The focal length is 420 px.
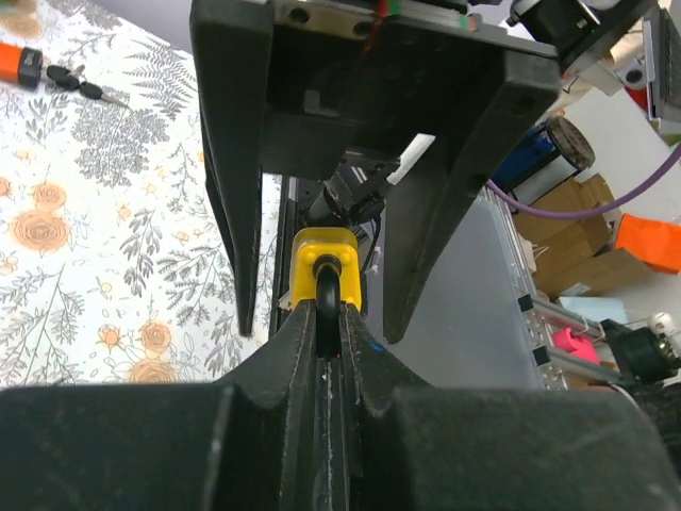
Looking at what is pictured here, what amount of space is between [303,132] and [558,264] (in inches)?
84.38

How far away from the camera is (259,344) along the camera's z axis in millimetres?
444

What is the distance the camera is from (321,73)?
141 millimetres

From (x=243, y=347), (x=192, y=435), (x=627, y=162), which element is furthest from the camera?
(x=627, y=162)

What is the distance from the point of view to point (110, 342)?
0.36 meters

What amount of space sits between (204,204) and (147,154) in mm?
87

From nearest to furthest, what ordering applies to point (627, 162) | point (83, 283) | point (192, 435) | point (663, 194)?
point (192, 435) < point (83, 283) < point (663, 194) < point (627, 162)

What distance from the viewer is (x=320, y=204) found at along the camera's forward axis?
53.9cm

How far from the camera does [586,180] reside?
2.30m

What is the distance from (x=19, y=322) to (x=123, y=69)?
0.35 metres

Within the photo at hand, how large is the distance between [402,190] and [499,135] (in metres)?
0.06

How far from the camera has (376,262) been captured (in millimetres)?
617

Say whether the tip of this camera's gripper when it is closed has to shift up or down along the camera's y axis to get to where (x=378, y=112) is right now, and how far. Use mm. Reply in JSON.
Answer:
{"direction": "up", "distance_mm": 73}

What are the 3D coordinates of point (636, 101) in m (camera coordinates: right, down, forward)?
(1.685, -0.872, 2.279)

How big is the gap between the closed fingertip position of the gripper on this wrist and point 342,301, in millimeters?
10

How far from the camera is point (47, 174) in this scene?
40.6cm

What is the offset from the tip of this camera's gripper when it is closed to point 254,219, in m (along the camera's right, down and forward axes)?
(-0.026, -0.032, 0.000)

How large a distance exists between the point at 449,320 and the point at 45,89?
0.61m

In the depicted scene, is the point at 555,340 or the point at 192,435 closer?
the point at 192,435

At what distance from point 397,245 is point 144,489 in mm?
168

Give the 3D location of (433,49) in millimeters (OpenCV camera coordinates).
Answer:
(31, -64, 127)

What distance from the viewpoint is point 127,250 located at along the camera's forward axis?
413 mm

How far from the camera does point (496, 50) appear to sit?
0.13 m

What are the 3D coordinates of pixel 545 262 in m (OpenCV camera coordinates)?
(1.064, 0.015, 2.070)

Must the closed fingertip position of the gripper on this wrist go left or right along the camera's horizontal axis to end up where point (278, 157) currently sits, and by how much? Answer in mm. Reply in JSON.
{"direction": "left", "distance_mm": 22}

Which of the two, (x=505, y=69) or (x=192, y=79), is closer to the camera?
(x=505, y=69)

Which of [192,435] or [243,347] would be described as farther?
[243,347]
